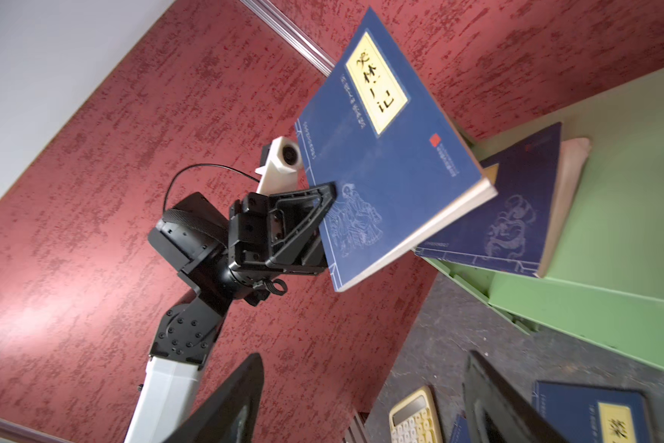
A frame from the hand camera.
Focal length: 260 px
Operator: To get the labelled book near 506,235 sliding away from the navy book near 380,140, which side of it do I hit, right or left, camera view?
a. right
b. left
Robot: b.
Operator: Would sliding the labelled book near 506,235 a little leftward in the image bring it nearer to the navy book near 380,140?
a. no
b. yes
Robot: b.
